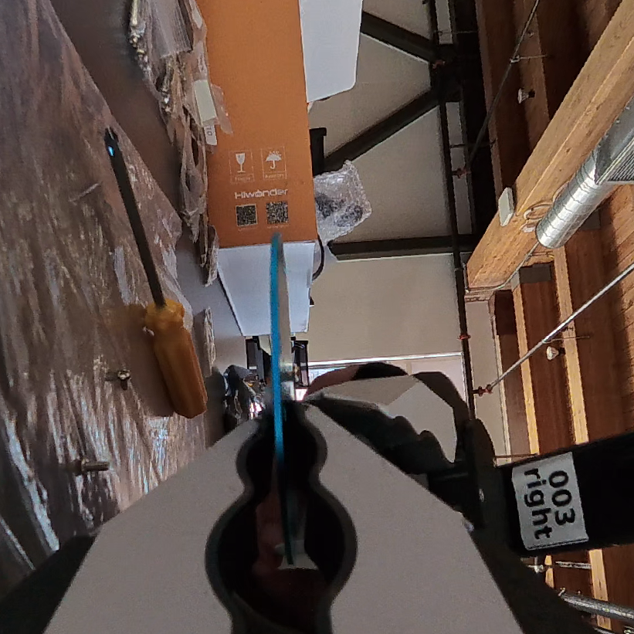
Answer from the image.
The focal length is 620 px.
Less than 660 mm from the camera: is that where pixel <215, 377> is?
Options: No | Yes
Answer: Yes
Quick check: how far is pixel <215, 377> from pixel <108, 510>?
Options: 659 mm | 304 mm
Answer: 304 mm
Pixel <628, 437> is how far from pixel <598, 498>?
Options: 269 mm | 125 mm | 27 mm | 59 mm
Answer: 27 mm
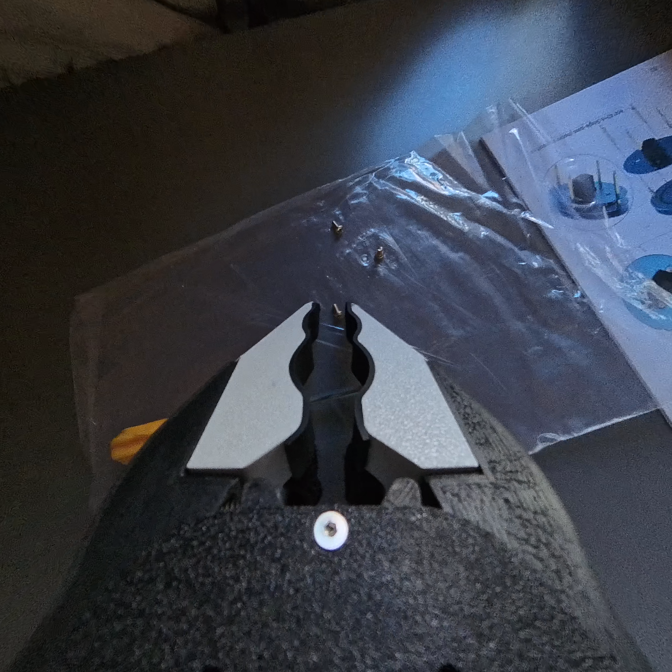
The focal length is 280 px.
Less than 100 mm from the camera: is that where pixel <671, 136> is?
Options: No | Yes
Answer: No
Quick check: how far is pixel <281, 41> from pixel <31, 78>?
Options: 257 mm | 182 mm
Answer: 182 mm
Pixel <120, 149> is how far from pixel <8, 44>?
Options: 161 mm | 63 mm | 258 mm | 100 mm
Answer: 100 mm
